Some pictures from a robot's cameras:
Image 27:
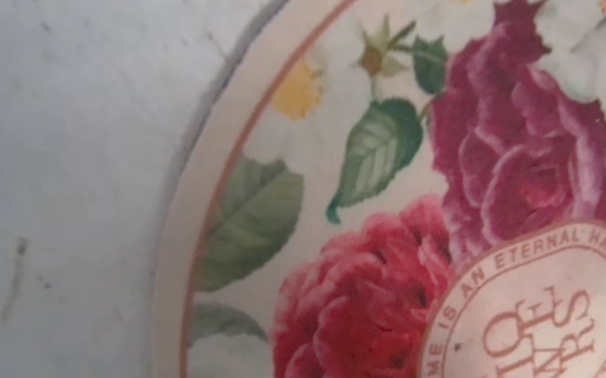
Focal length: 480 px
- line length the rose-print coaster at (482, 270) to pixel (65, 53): 8.7 centimeters
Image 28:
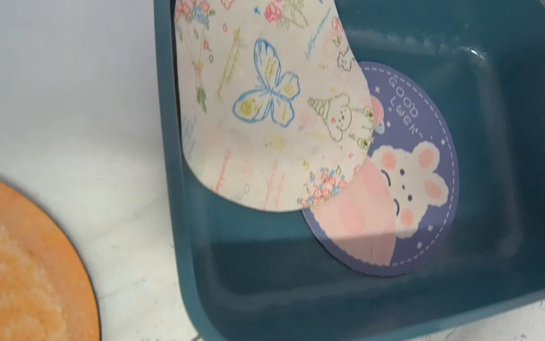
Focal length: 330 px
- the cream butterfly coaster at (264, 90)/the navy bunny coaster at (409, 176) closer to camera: The cream butterfly coaster
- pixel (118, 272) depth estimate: 21.4 centimeters
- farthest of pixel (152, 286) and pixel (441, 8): Pixel (441, 8)
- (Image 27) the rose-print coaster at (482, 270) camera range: 10.6 centimeters
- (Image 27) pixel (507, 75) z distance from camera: 10.2 centimeters
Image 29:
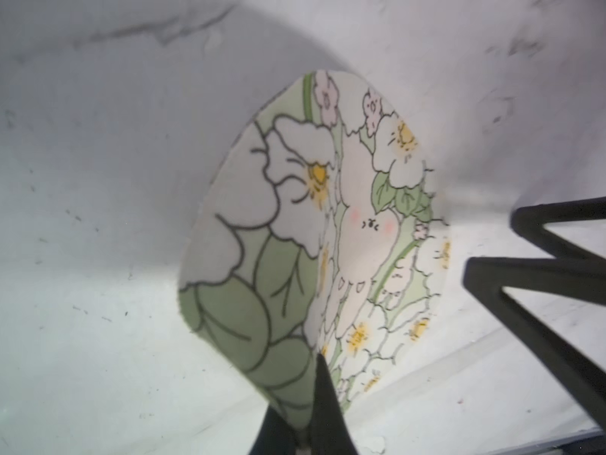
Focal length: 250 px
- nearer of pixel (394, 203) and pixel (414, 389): Pixel (394, 203)
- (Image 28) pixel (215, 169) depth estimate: 23.0 centimeters
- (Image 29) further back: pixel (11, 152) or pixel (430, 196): Pixel (430, 196)
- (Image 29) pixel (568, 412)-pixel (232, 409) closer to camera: Pixel (232, 409)
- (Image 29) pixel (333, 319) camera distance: 12.4 centimeters
